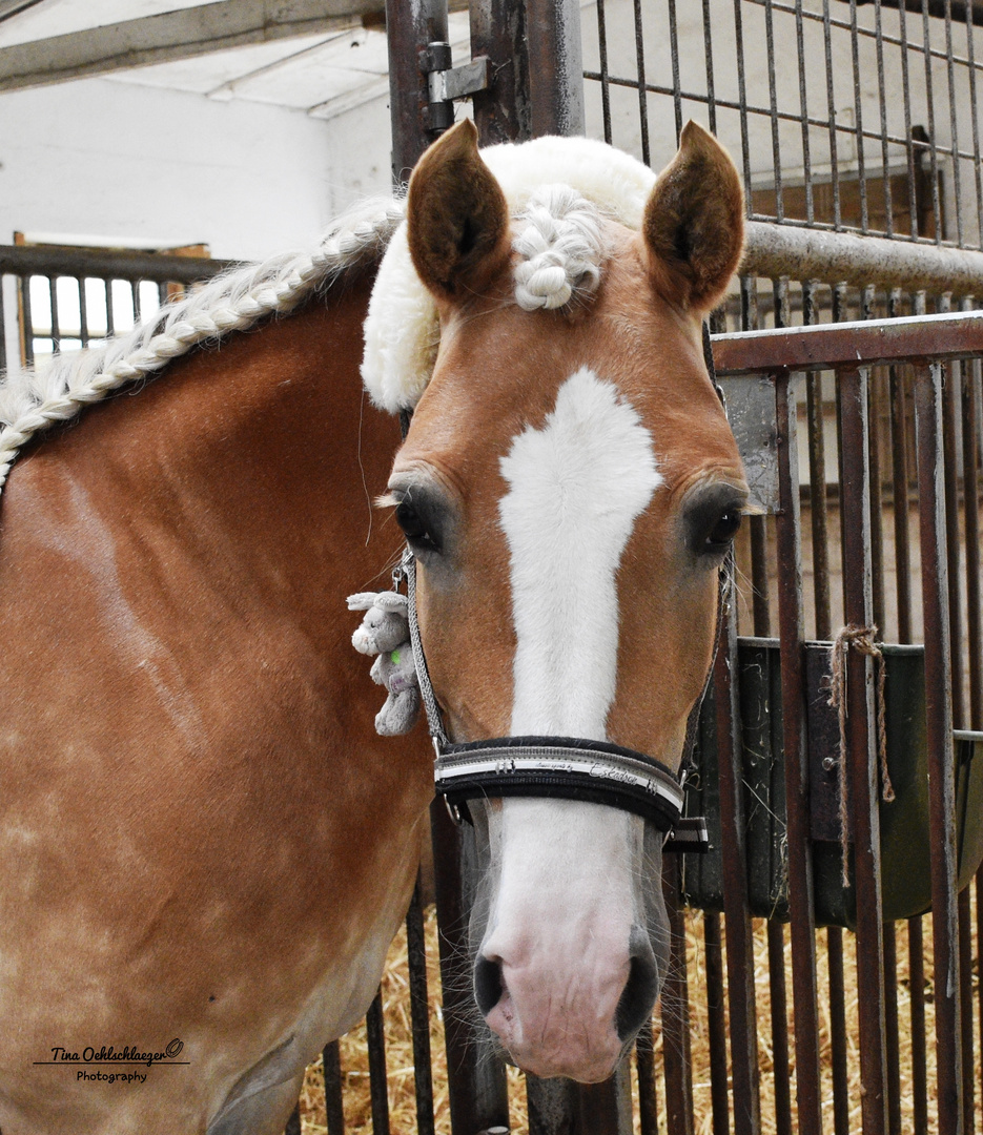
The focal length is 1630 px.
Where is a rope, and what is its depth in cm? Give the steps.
Position in the image: (840, 705)
Edges: (850, 884), (858, 627)
Size in the image = √((858 − 850)² + (884 − 627)²) = 257 px
Physical size ≈ 21.0 cm
Distance from the camera = focal length × physical size / size in the image = 1630 × 21.0 / 257 = 133.2 cm
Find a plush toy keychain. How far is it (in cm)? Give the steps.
Position in the image: (390, 657)
Edges: (375, 592), (404, 733)
Size in the image = √((404 − 375)² + (733 − 592)²) = 144 px
Physical size ≈ 11.0 cm
Distance from the camera = focal length × physical size / size in the image = 1630 × 11.0 / 144 = 124.5 cm
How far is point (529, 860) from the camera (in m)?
1.051
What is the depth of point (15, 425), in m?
1.389
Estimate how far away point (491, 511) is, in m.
1.101
